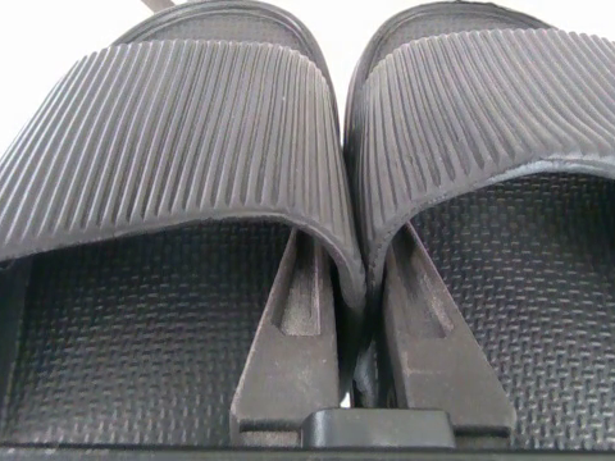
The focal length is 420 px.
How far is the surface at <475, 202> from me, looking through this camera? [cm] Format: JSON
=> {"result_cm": 12.1}
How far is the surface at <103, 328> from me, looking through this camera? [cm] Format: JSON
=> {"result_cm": 11.0}
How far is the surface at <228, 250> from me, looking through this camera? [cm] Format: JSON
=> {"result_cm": 12.0}
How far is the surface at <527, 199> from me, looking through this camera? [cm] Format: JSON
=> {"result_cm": 12.3}
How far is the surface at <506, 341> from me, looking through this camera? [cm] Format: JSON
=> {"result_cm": 10.7}
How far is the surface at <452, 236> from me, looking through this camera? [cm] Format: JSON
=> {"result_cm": 11.8}
